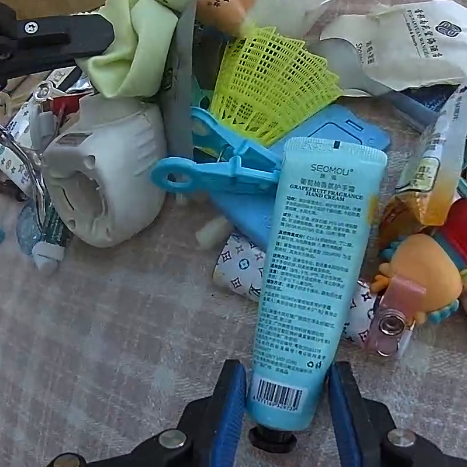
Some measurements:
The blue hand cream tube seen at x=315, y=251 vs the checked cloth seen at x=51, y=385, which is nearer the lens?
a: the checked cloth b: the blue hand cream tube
b

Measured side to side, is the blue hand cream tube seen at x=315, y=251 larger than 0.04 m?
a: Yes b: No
b

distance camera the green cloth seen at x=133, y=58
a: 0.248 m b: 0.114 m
b

